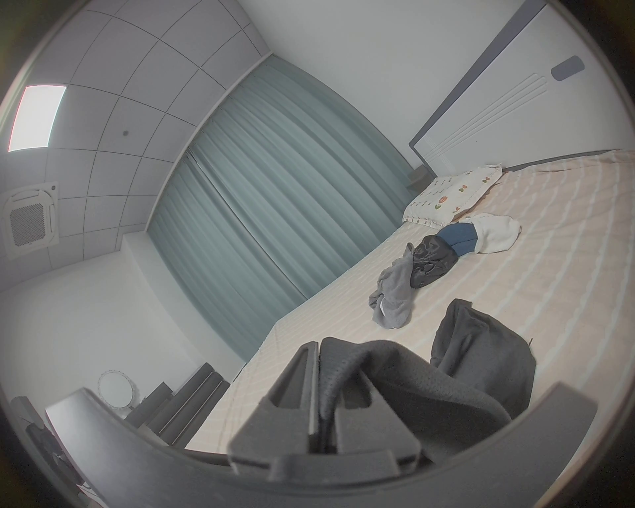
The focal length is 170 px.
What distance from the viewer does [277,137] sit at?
155.9cm

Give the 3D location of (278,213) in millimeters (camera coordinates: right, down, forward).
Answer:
(-392, -419, 1733)

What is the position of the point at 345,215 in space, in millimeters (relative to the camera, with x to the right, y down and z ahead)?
(275, -373, 1620)

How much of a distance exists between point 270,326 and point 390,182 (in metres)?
2.148

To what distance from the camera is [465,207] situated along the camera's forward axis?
0.583m

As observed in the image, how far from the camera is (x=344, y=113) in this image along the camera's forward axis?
139.6 centimetres

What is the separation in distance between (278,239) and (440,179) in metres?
1.555

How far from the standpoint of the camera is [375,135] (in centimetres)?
139.9

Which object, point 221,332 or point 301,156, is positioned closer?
point 301,156

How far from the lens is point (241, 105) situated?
152.8cm

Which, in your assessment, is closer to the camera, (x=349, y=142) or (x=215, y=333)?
(x=349, y=142)

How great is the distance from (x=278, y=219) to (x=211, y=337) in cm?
207.5

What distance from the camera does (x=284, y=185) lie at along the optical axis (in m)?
1.658

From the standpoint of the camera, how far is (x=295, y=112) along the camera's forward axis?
1.466 m

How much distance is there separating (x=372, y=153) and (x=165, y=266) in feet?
10.899

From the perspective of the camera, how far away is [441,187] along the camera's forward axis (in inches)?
34.56

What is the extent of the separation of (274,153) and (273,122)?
0.379 meters

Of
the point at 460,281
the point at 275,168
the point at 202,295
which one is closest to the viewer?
the point at 460,281

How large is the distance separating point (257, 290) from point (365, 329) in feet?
5.550

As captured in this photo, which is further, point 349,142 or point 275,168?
point 275,168

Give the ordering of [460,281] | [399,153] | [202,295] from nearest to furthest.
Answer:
1. [460,281]
2. [399,153]
3. [202,295]

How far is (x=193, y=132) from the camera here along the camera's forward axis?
1.655m

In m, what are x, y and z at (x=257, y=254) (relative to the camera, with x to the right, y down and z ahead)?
(-0.664, 0.004, 1.874)
